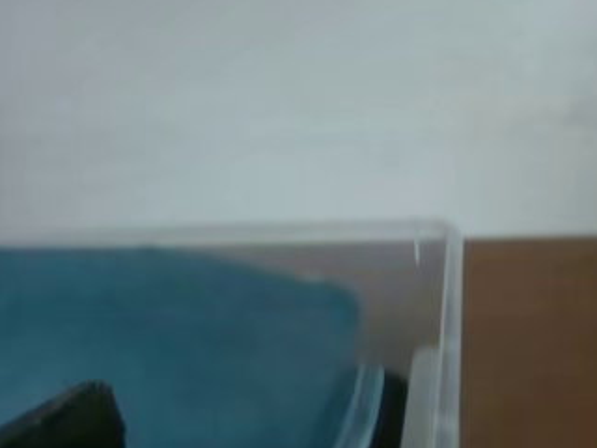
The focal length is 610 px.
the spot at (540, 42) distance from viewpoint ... 553 mm
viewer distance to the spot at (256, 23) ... 619 mm
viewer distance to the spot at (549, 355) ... 469 mm
